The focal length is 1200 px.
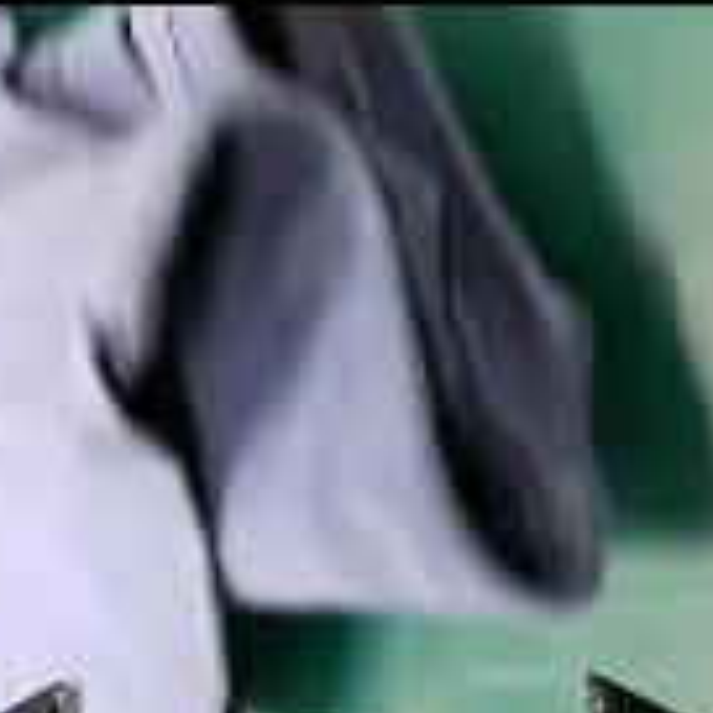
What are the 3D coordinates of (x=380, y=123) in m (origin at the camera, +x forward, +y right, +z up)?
(0.206, 0.004, 0.038)

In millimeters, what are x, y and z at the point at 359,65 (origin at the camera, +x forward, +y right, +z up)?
(208, 0, 48)

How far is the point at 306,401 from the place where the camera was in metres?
0.204

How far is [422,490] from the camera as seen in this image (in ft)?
0.635

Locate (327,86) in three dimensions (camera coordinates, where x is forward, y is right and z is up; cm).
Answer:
(20.7, -0.5, 4.4)

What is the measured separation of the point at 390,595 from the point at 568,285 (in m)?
0.062

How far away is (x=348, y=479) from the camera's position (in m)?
0.202

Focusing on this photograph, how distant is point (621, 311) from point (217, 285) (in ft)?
0.224

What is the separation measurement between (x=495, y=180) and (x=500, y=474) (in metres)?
0.057

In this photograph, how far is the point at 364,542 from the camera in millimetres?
204

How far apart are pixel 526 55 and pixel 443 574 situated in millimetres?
90

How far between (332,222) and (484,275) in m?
0.026

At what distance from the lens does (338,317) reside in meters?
0.199

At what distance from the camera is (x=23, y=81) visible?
0.277m

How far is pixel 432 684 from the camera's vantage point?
25.1cm

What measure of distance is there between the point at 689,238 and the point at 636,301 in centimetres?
1.4

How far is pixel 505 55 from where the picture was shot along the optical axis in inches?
8.62

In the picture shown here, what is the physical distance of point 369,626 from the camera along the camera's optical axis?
261 millimetres
